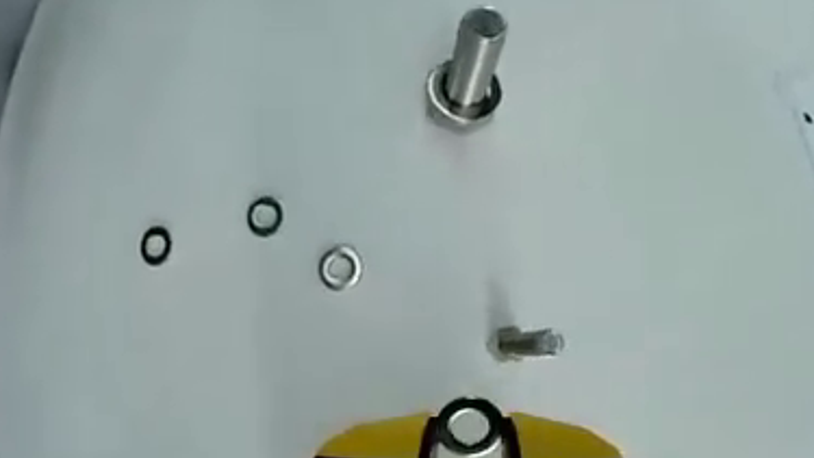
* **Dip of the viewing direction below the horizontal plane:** 75 deg
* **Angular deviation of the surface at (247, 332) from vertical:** 90 deg
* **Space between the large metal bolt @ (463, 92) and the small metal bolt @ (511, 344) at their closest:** 9.2 centimeters
